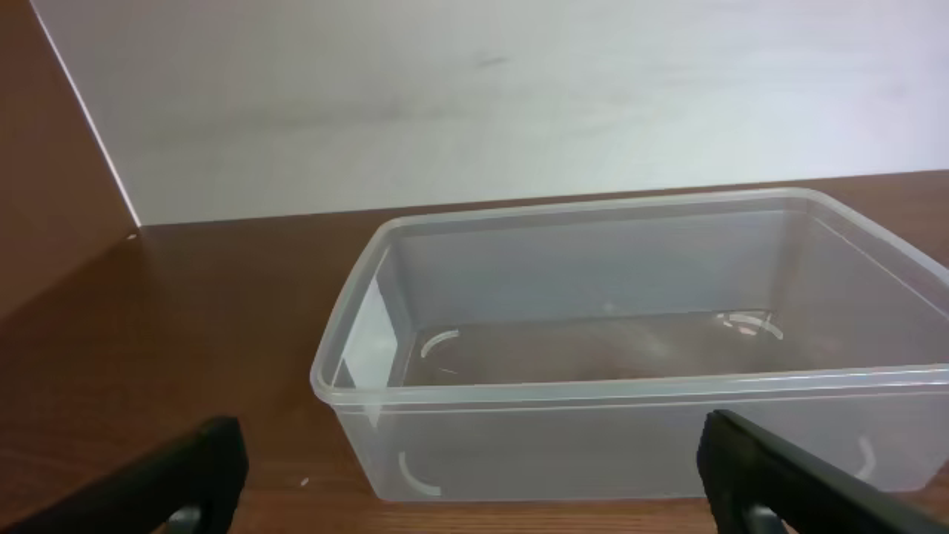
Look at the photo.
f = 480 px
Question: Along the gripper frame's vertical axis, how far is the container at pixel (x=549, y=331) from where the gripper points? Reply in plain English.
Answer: The TCP, moving up or down in the gripper's frame to center on the container at pixel (x=549, y=331), needs to go 14.8 cm down.

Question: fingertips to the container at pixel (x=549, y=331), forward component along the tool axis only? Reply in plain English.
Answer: The gripper's remaining advance to be level with the container is 26.1 cm.

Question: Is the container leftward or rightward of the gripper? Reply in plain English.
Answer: From the hand's current position, the container is to the right.

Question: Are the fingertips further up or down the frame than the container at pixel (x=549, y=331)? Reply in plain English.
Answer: In the frame, the fingertips appear further down.

